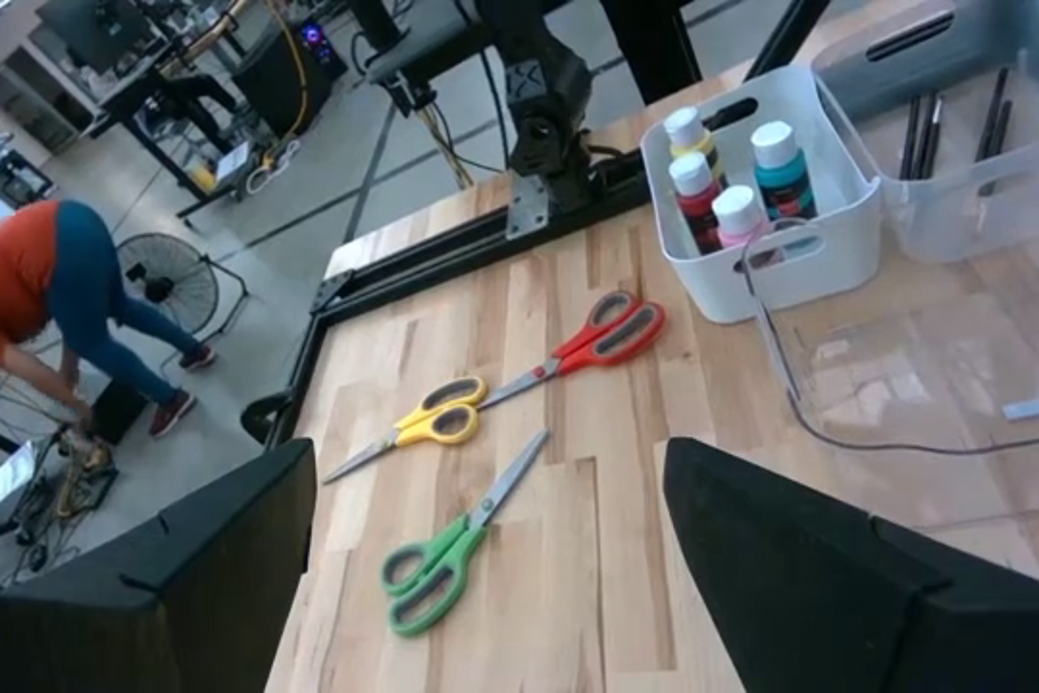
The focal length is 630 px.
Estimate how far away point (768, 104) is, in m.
0.528
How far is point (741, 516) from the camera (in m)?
0.084
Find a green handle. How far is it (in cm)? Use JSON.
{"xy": [416, 615], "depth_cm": 47.3}
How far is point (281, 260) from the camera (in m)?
3.381
